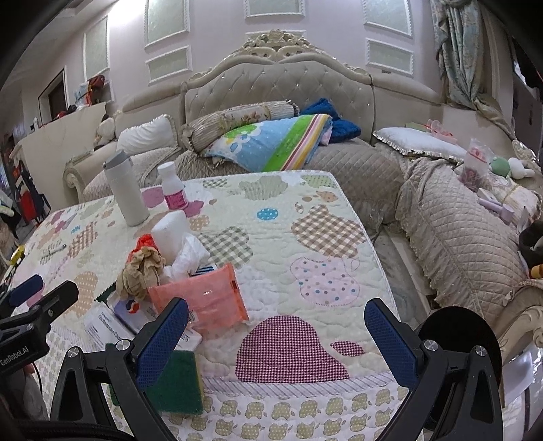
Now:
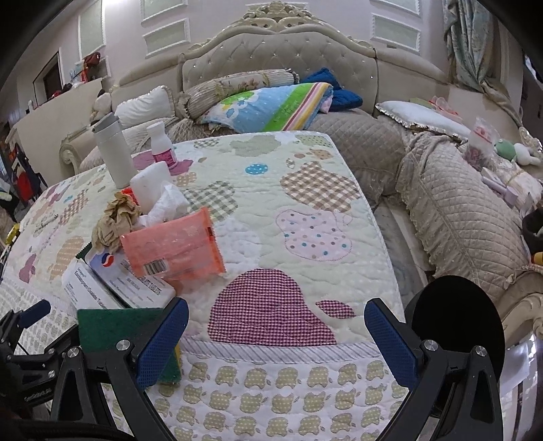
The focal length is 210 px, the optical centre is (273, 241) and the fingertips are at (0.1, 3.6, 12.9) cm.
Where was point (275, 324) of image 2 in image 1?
[295, 364]
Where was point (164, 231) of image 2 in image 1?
[192, 286]
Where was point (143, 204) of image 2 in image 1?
[165, 253]
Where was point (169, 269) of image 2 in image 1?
[198, 319]
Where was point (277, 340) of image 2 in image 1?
[298, 377]
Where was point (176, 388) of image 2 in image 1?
[209, 423]
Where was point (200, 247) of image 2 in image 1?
[226, 300]
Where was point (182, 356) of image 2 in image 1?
[212, 395]
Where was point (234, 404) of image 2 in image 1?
[263, 433]
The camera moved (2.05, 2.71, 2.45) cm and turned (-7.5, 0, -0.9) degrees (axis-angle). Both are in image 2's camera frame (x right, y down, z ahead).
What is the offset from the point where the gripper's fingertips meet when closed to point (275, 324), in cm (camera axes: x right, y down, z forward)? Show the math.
Match in image 1: (295, 364)
Lens distortion: too large to triangulate
Estimated depth ≈ 18.3 cm
Right of the camera ≈ 0.2 cm
Down from the camera ≈ 7.7 cm
Offset = (right, down, depth) − fingertips = (0.2, 7.7, 18.3) − (0.1, 3.6, 12.9) = (0.1, 4.1, 5.4) cm
Is that point where the fingertips would close? no
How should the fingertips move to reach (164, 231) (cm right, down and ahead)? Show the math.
Match in image 1: (192, 286)
Lens distortion: too large to triangulate
Estimated depth ≈ 17.9 cm
Right of the camera ≈ -10.3 cm
Down from the camera ≈ -0.9 cm
Offset = (right, down, depth) − fingertips = (-10.3, -0.9, 17.9) − (0.1, 3.6, 12.9) = (-10.4, -4.5, 5.0) cm
Is that point where the fingertips would close? no
